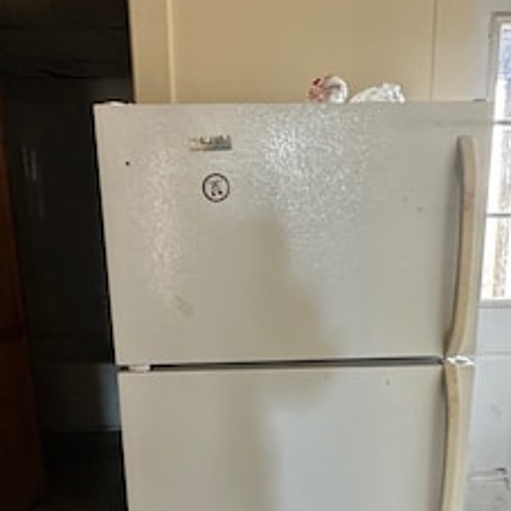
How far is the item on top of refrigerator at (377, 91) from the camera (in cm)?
149.0
